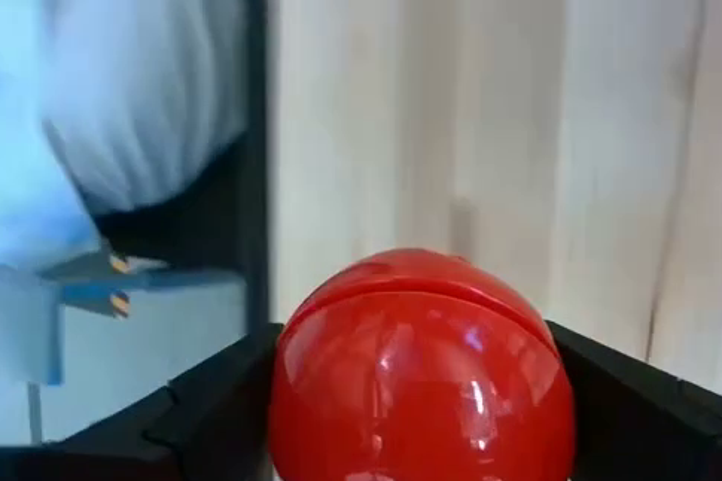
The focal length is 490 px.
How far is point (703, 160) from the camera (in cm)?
16.7
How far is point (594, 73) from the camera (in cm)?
17.8
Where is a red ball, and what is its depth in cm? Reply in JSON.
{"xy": [423, 407], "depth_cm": 7.2}
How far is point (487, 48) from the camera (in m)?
0.194
